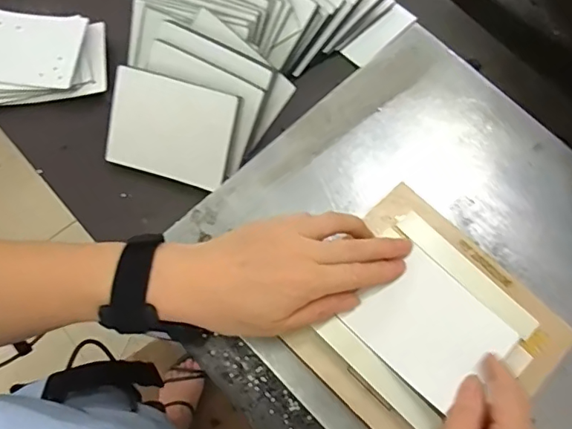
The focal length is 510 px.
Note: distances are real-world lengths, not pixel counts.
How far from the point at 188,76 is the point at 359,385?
0.286 meters

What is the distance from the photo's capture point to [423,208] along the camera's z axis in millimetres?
400

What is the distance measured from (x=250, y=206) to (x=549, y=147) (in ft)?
0.886

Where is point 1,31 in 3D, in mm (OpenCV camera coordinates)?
(-266, -172, 489)

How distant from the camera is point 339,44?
0.499 m

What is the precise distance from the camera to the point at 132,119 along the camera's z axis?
444 mm

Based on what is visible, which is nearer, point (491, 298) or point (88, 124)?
point (491, 298)

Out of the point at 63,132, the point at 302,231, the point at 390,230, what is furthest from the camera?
the point at 63,132

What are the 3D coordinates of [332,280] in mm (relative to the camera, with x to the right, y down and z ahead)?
(32, 45, 342)

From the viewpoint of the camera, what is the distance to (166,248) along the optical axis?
34.1cm

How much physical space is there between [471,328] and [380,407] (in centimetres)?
8.8

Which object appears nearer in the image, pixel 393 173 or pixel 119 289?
pixel 119 289

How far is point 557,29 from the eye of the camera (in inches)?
22.51

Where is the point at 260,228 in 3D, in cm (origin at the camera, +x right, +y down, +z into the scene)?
(-1.8, 1.0, 35.3)

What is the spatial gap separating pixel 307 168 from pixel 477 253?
156mm

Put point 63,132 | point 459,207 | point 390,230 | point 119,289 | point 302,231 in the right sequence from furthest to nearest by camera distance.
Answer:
point 63,132, point 459,207, point 390,230, point 302,231, point 119,289

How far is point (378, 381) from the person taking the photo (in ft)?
1.163

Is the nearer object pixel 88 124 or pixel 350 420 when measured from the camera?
pixel 350 420

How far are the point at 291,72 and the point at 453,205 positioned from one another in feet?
0.651

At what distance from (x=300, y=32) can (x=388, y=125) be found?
0.385ft

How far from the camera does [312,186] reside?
0.429 m

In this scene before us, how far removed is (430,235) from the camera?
39.0 cm

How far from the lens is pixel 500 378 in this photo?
315 millimetres
